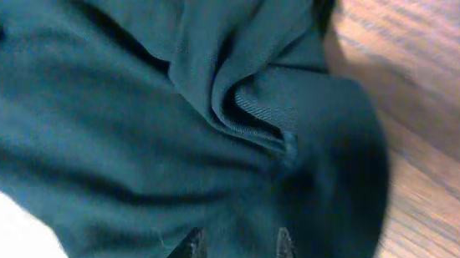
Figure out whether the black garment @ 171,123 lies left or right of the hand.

Going by the photo, left.

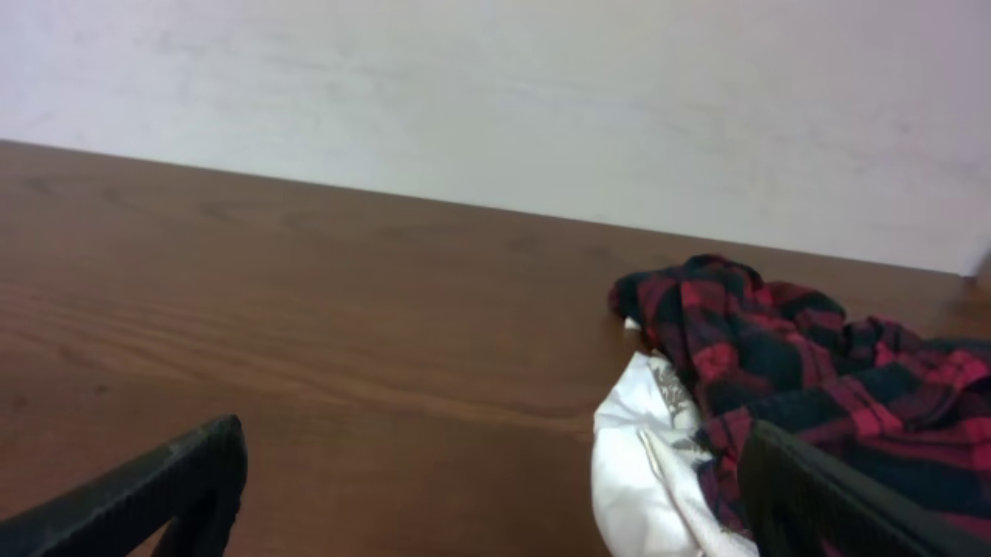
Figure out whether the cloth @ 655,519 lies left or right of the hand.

Going by the photo, right.

